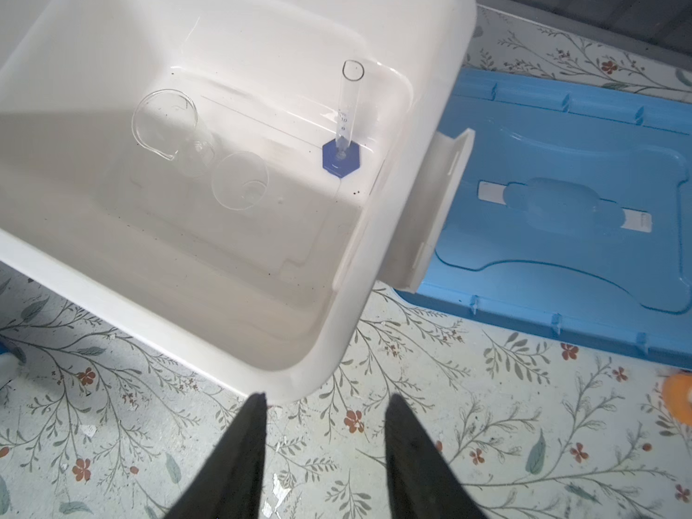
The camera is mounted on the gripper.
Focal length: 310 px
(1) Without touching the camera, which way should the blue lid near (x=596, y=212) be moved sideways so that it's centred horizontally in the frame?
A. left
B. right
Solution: A. left
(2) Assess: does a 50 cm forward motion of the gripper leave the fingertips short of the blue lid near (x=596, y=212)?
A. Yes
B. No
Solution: B. No
